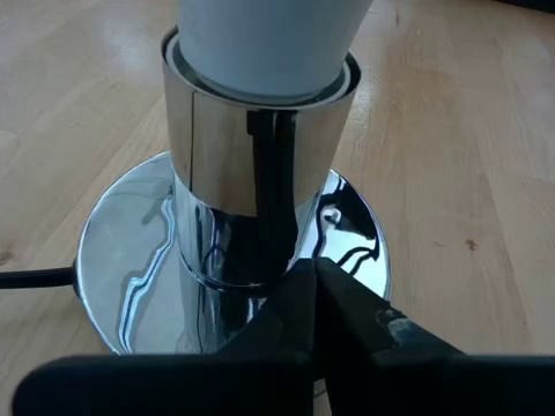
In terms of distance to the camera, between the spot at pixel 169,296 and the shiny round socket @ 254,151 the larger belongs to the spot at pixel 169,296.
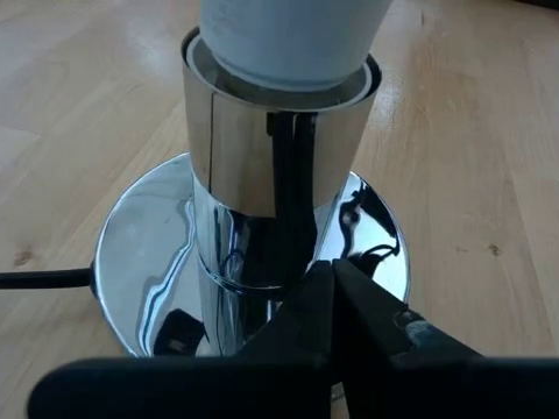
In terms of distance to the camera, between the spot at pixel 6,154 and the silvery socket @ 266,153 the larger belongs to the spot at pixel 6,154.
